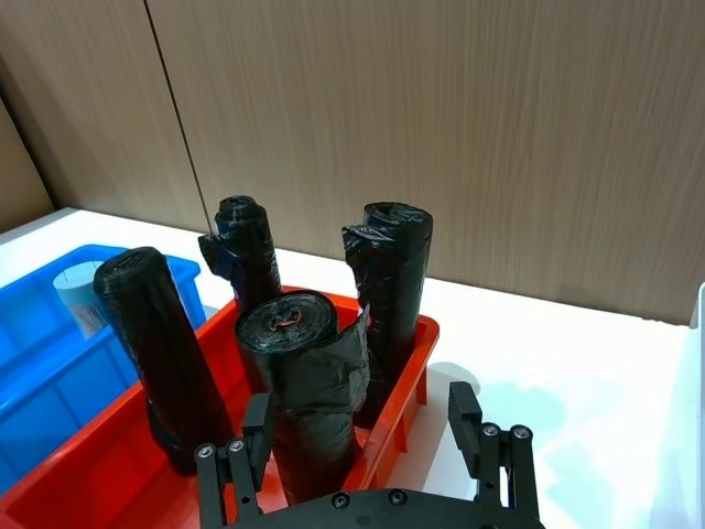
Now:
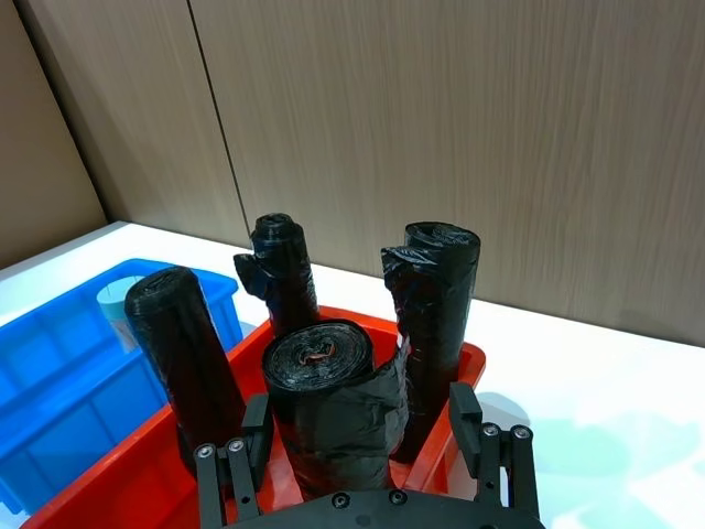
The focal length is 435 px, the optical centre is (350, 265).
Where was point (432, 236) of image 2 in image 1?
[389, 215]
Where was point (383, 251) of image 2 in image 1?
[344, 230]
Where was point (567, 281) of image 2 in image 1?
[513, 258]
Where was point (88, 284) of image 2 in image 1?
[42, 271]
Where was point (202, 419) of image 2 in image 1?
[172, 394]
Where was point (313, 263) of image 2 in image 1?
[274, 245]
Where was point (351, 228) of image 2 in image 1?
[311, 212]
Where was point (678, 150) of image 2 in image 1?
[606, 137]
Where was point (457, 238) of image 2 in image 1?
[412, 217]
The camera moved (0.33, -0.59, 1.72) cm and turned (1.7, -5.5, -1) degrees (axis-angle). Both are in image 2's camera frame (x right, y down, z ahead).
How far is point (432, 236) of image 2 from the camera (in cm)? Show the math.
In image 1: (389, 215)
Lens distortion: small
Corrected for the turn = (389, 215) rotated by (-1.7, 5.5, 1) degrees = (432, 229)
Disparity in y = 229 - 236 = -7 px, too small to triangulate
Depth by eye ~ 26.7 cm
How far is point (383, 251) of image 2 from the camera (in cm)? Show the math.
In image 1: (344, 230)
Lens distortion: small
Corrected for the turn = (344, 230) rotated by (-1.7, 5.5, 1) degrees = (386, 243)
Disparity in y = 243 - 251 = -8 px, too small to triangulate
Depth by eye ~ 26.5 cm
